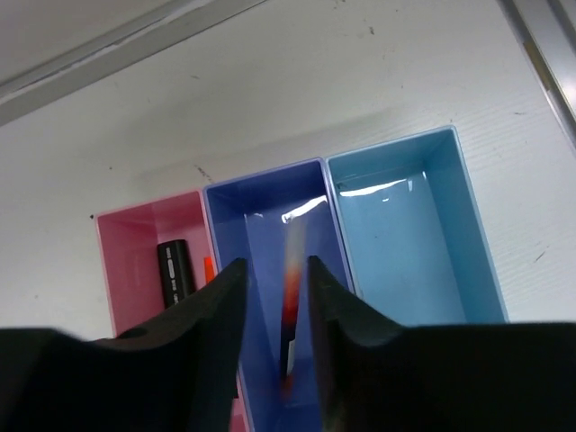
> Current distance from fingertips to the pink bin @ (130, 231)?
148 mm
